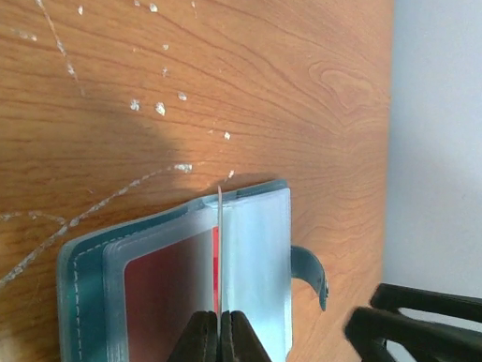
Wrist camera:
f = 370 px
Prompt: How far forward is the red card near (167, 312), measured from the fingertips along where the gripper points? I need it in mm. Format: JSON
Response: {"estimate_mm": 20}

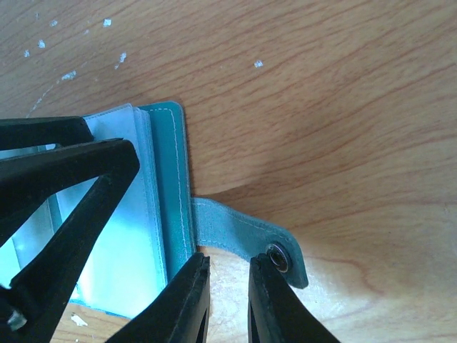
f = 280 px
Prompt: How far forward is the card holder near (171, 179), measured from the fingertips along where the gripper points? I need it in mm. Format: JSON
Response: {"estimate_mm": 34}

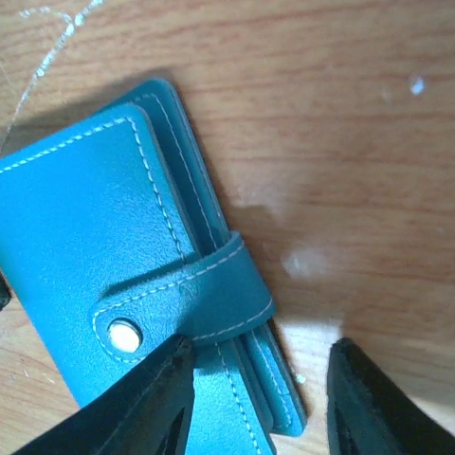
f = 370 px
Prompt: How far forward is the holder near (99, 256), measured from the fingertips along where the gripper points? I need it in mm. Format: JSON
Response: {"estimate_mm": 10}

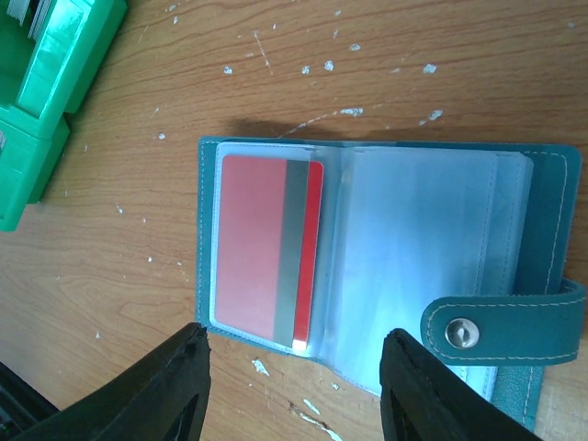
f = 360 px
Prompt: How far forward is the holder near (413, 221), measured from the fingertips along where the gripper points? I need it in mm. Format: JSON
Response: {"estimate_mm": 43}

